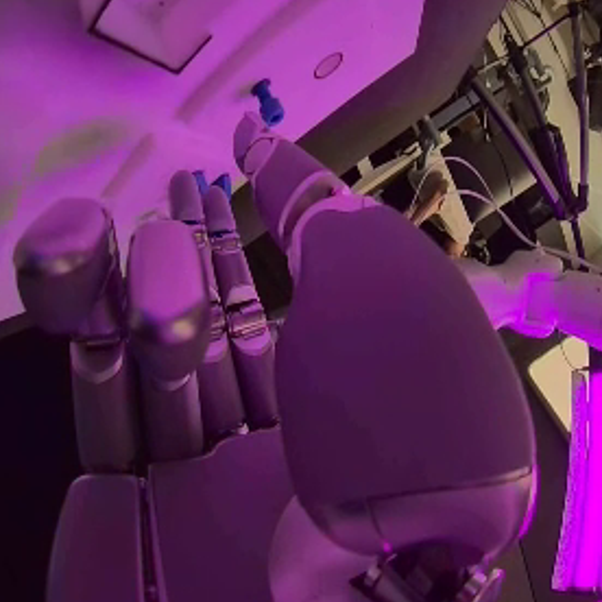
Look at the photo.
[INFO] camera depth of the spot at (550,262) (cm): 38
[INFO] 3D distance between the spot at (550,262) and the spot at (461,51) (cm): 30
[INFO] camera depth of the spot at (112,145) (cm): 12
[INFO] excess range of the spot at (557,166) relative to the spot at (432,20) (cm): 29
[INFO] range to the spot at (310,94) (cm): 19
